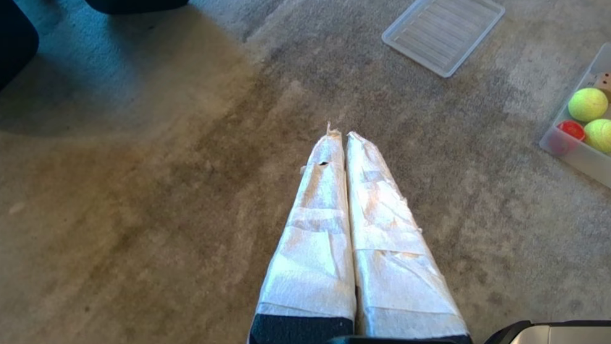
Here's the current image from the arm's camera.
Estimate depth: the point at 335,114. Tell me briefly.

The z-distance from the camera to the point at 335,114 is 83 cm.

Estimate depth: the box at 589,163. Tell me briefly.

The z-distance from the camera to the box at 589,163 is 75 cm.

Estimate depth: the point at 241,322. Tell me briefly.

The z-distance from the camera to the point at 241,322 is 66 cm.

Estimate depth: the point at 104,141. Tell me briefly.

The z-distance from the camera to the point at 104,141 is 81 cm.

Estimate depth: the point at 83,220. Tell me briefly.

The z-distance from the camera to the point at 83,220 is 74 cm.

Estimate depth: the point at 189,116. Tell me briefly.

The z-distance from the camera to the point at 189,116 is 83 cm.

what depth is the point at 131,30 at
Tell me briefly.

The point at 131,30 is at a depth of 94 cm.

